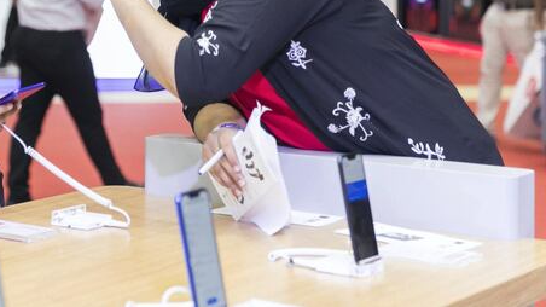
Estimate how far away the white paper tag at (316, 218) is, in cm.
335.7
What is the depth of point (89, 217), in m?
3.32
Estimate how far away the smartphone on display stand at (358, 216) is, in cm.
300.7
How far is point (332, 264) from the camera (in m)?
3.04
